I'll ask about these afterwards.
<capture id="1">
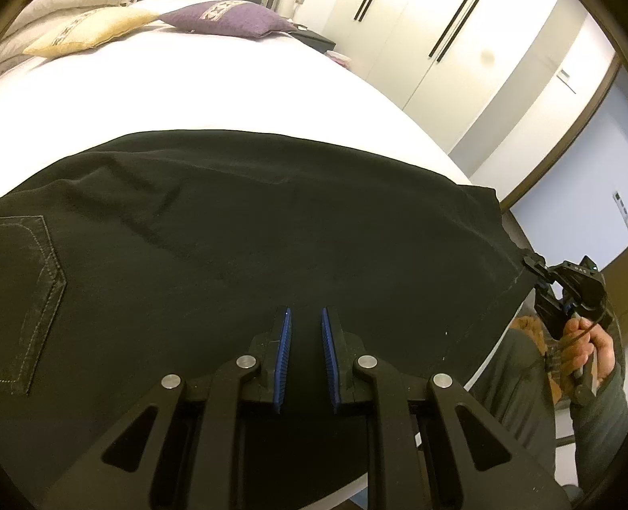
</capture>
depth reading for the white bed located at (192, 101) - 10.5 inches
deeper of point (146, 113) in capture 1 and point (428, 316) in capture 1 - point (146, 113) in capture 1
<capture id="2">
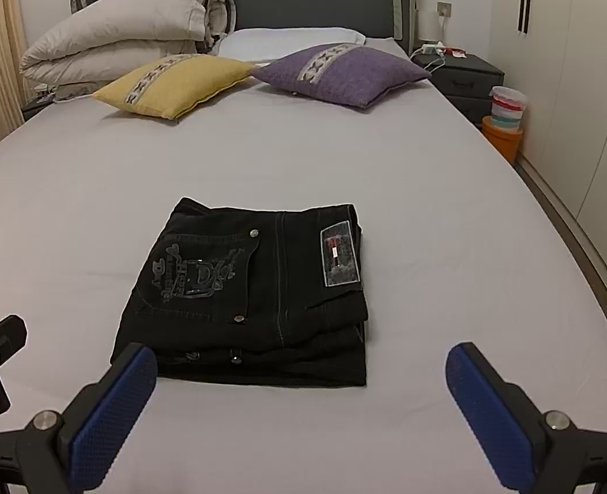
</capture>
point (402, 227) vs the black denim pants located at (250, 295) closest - the black denim pants located at (250, 295)
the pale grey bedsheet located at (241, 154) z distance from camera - 26.1 inches
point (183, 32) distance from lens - 47.6 inches
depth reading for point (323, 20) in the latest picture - 63.3 inches
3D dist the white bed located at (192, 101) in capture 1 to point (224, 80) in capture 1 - 4.3 inches
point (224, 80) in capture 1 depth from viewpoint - 13.0 inches
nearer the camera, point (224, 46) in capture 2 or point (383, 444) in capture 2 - point (383, 444) in capture 2
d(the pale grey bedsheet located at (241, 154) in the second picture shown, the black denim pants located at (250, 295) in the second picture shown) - 15.5 inches
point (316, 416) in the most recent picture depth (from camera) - 10.7 inches
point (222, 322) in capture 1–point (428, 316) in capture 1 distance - 5.2 inches
